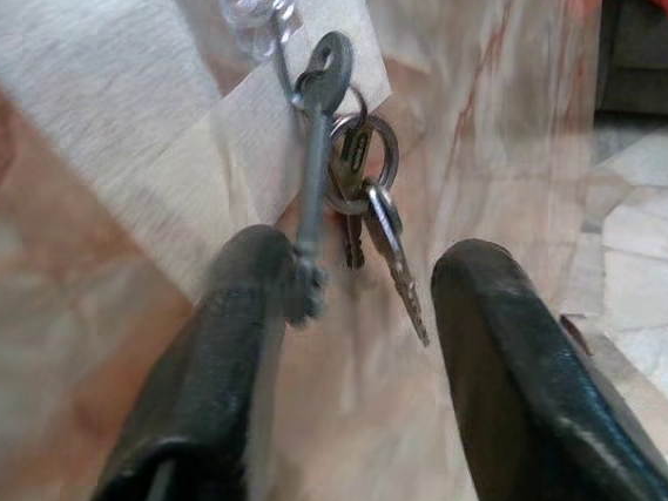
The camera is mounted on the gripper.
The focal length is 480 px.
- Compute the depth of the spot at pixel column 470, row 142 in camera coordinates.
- About 249 millimetres
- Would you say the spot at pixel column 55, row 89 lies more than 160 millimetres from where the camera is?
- Nope
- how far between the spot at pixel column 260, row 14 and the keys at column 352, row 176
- About 49 millimetres
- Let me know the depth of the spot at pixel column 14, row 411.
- About 78 millimetres
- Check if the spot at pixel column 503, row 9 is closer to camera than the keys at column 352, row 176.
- Nope
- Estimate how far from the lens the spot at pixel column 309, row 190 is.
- About 118 millimetres
